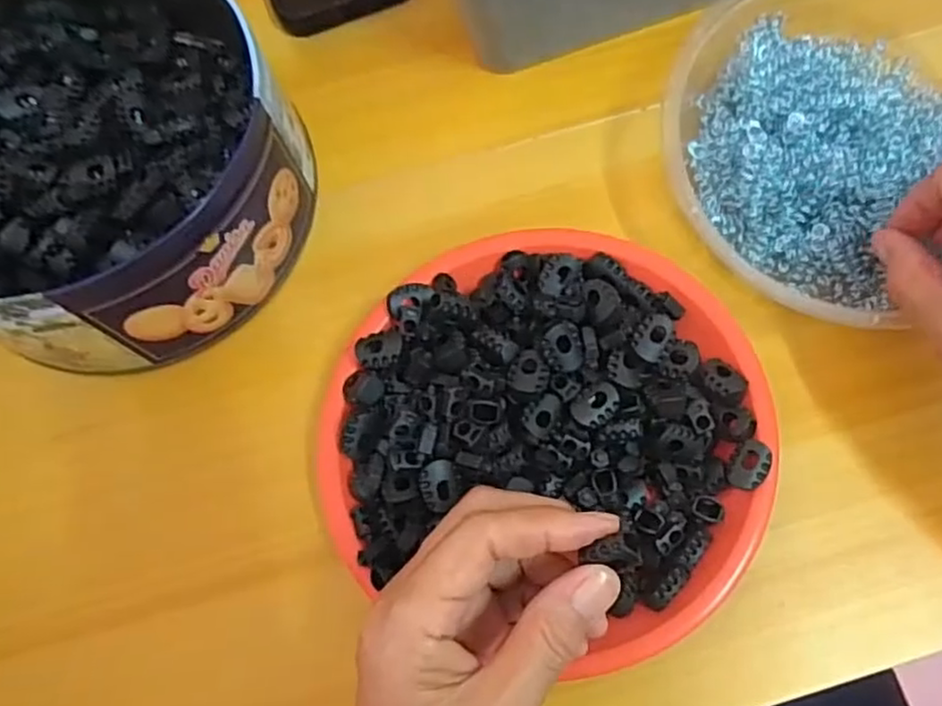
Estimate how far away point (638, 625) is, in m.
0.29
